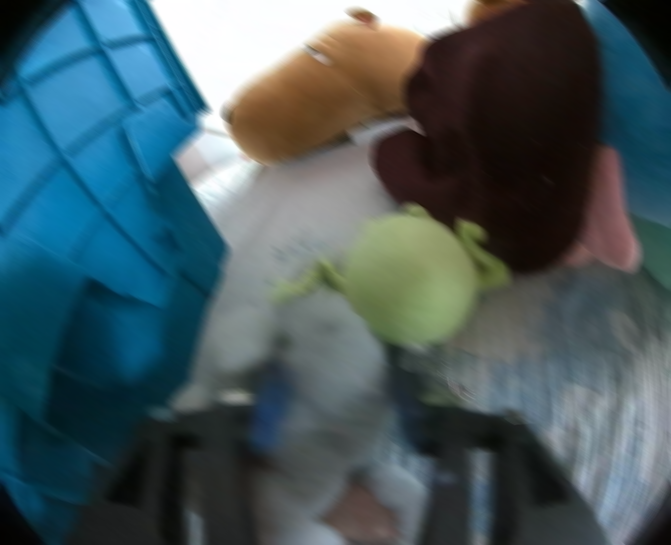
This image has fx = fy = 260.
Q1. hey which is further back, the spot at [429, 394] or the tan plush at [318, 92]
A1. the tan plush at [318, 92]

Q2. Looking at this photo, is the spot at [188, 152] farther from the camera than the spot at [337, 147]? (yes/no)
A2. yes

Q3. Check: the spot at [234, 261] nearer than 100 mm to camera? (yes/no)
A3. no

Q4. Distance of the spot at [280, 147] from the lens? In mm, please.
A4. 329 mm

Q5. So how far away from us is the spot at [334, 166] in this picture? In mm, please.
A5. 306 mm

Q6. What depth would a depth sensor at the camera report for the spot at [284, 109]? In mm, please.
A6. 289 mm

